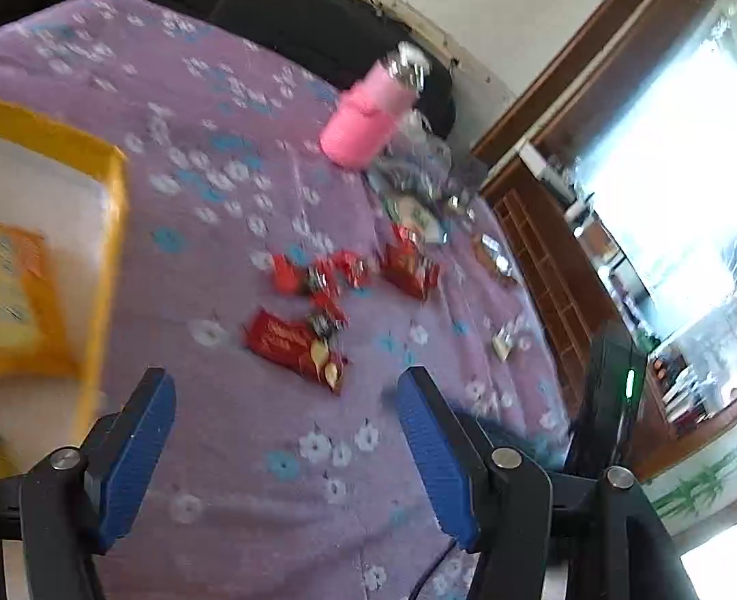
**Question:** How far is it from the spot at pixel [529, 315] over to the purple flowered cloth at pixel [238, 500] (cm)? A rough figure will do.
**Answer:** 48 centimetres

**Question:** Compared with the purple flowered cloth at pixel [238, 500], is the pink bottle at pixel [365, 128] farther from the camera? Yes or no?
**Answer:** yes

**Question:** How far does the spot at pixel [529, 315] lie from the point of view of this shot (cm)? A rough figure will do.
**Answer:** 56 centimetres

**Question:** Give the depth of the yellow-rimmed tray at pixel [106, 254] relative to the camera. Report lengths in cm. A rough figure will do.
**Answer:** 18 centimetres

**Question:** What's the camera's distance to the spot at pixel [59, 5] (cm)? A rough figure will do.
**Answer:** 30 centimetres

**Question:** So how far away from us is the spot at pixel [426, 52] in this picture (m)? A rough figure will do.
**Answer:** 1.32 metres

